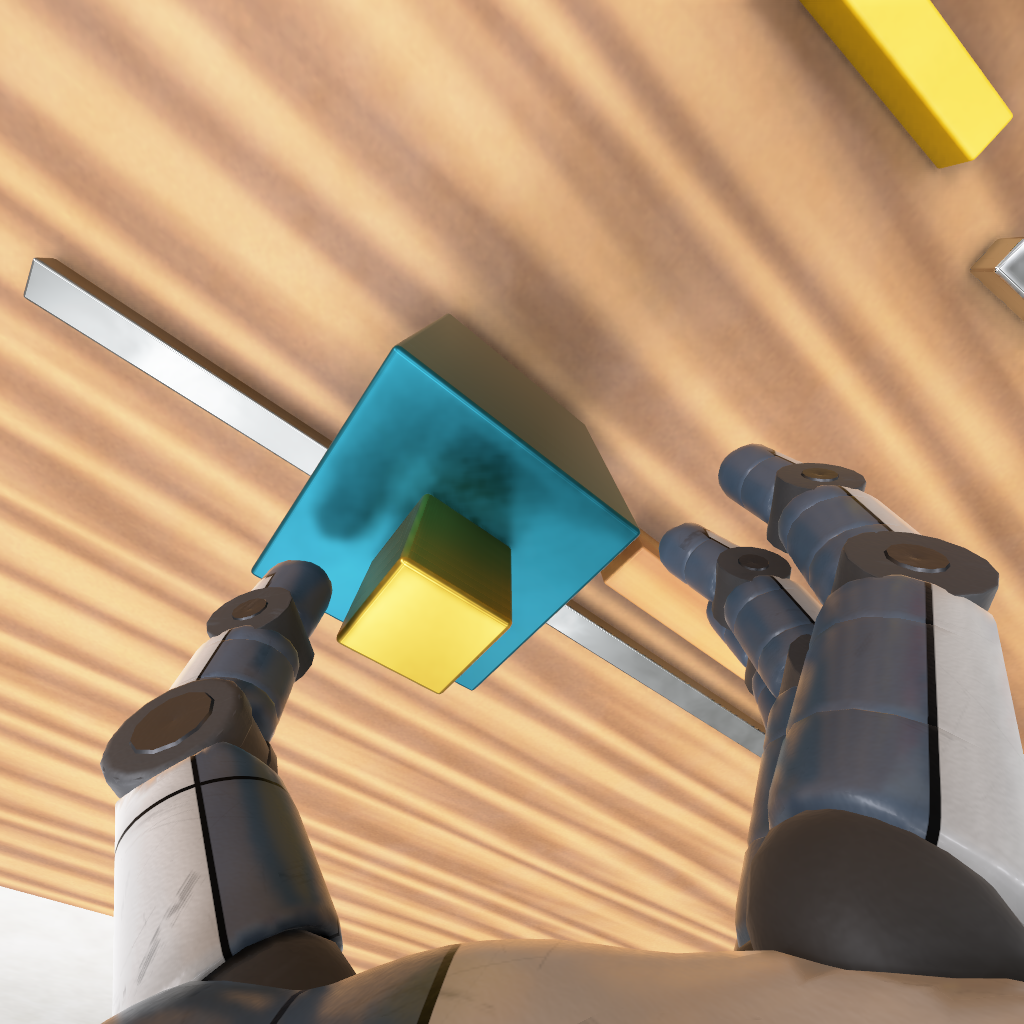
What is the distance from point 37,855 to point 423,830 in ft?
1.438

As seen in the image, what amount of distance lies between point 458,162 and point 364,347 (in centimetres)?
10.3

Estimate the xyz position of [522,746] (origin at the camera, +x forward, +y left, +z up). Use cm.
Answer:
(42.4, -1.0, -22.1)

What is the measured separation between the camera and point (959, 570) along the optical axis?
0.205ft

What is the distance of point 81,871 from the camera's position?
1.711 ft

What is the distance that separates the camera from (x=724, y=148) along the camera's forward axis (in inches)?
8.57

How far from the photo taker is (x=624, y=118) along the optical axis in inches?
8.35

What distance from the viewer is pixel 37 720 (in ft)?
1.318

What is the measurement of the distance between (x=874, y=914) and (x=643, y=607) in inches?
11.06

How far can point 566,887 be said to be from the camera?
549 millimetres

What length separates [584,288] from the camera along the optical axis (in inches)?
9.65

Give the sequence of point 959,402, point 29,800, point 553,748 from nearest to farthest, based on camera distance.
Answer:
point 959,402 → point 553,748 → point 29,800

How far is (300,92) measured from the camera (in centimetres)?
20.7

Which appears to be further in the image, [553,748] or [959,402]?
[553,748]

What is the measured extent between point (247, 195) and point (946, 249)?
14.28 inches

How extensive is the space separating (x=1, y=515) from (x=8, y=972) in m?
4.466

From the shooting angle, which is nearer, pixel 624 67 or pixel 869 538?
pixel 869 538

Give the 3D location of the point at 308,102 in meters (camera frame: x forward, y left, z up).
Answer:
(0.208, 0.094, 0.190)

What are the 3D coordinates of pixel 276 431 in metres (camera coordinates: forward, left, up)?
(0.267, 0.140, 0.048)

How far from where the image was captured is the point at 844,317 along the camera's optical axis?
25.3 centimetres

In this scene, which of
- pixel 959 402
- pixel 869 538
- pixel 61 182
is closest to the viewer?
pixel 869 538

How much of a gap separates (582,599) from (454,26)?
32.6 centimetres
